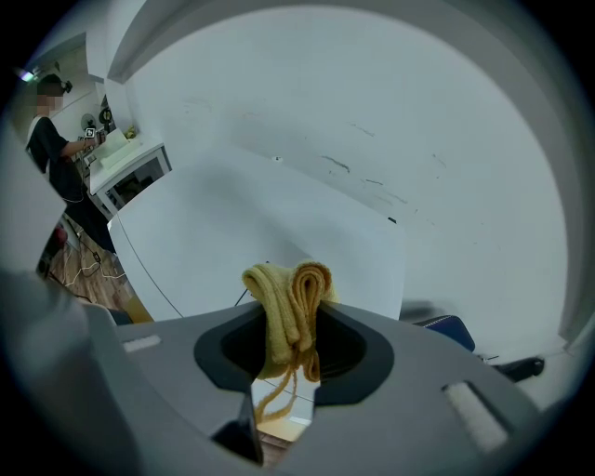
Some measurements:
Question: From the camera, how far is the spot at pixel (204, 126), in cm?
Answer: Around 42.1 centimetres.

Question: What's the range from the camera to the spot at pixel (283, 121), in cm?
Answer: Around 30.4 centimetres.

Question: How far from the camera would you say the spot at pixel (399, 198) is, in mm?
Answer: Around 297 millimetres.

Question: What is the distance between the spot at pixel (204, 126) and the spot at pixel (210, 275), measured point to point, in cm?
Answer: Around 62.7 centimetres.

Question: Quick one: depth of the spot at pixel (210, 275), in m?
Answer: Around 0.132 metres.

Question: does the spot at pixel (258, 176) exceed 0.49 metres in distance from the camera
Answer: No.

